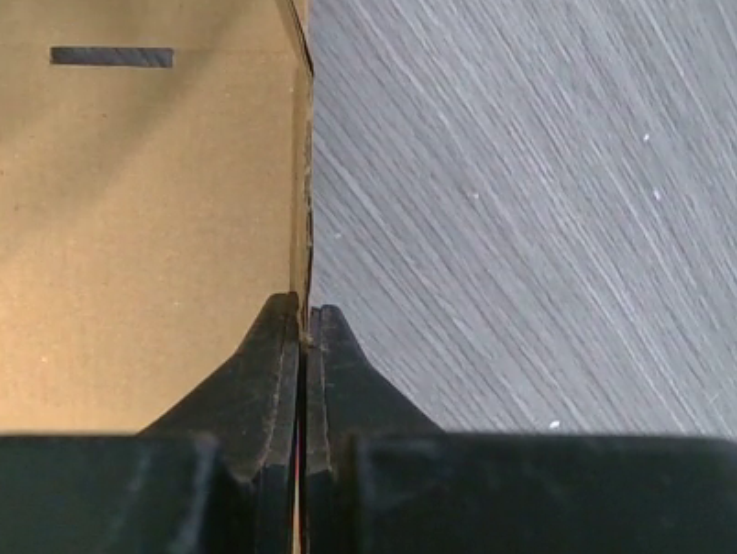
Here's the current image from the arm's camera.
Between the point at [206, 523] and the point at [624, 0], the one lying at greater depth is the point at [624, 0].
Looking at the point at [495, 213] and the point at [323, 448], the one further back is the point at [495, 213].
distance from the point at [635, 166] to the point at [486, 44] is roughly 73mm
